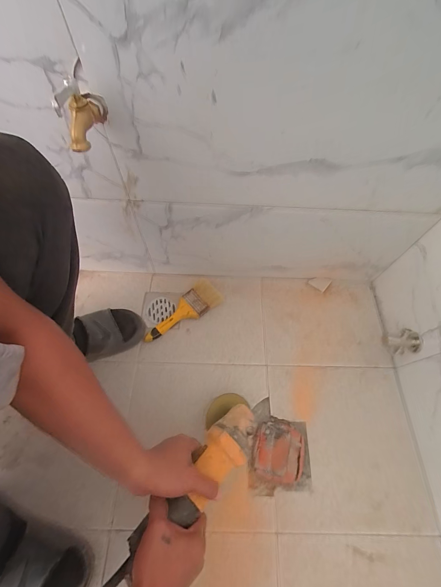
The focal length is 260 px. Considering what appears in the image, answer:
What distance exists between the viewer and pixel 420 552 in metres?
0.47

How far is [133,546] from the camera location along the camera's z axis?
35.7cm

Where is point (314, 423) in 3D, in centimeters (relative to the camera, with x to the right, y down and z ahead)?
(19.9, 27.6, 55.7)

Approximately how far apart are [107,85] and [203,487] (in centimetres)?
54.1

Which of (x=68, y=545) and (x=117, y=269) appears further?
(x=117, y=269)

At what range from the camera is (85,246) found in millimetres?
606

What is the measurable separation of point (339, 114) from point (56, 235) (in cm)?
46.8

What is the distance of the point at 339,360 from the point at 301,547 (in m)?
0.36

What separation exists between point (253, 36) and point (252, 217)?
10.48 inches

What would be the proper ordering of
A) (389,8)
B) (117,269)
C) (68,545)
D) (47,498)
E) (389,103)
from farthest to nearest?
(117,269) → (47,498) → (68,545) → (389,103) → (389,8)

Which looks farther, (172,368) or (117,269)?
(117,269)

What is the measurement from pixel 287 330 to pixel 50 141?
586mm

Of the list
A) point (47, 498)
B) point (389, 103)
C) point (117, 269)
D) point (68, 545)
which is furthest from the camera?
point (117, 269)

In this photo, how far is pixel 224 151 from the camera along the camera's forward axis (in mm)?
409

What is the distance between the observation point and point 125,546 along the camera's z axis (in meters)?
0.46

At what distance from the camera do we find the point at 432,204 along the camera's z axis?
48.0 cm

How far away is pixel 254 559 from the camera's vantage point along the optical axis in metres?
0.46

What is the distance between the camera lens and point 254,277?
2.319 ft

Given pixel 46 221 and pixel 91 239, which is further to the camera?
pixel 91 239

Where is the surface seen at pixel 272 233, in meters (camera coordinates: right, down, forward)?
(0.108, -0.125, 0.551)

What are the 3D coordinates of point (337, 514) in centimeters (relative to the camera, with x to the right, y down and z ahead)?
(21.7, 41.0, 48.8)

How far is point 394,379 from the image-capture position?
60.7cm

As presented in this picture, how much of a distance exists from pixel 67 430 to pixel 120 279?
454 millimetres
